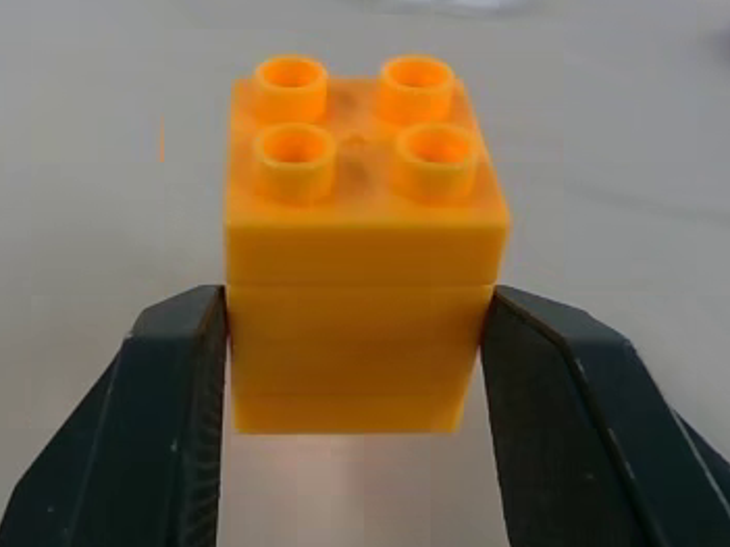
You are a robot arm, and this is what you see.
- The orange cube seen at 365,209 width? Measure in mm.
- around 30 mm
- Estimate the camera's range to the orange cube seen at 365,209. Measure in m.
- around 0.089 m
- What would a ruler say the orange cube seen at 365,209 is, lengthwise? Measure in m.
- around 0.046 m
